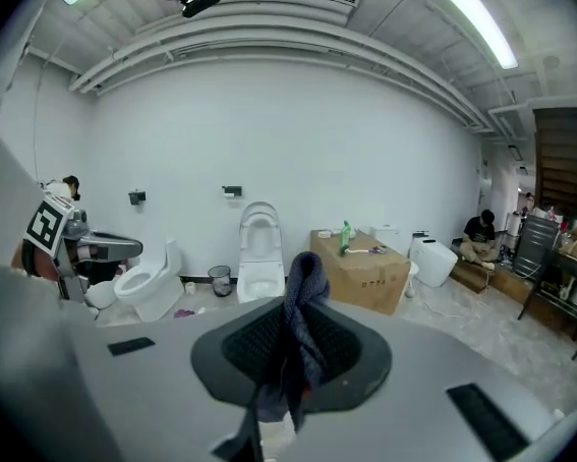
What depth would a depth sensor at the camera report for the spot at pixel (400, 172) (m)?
1.54 meters
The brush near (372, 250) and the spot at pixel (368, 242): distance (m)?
0.20 meters
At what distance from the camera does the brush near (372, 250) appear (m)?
1.12 meters
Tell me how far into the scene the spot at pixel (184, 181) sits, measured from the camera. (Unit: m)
1.37 meters
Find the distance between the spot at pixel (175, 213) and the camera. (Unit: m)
1.45 meters
